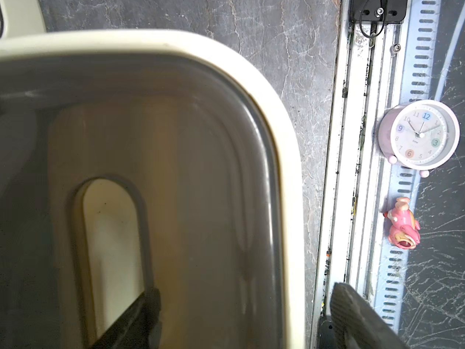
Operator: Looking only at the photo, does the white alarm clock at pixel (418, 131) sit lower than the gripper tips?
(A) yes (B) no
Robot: B
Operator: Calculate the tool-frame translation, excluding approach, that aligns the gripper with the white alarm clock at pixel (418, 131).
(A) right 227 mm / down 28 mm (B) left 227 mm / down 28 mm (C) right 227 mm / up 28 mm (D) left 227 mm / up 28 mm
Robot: A
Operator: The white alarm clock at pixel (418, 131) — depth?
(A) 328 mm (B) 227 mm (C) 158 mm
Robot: A
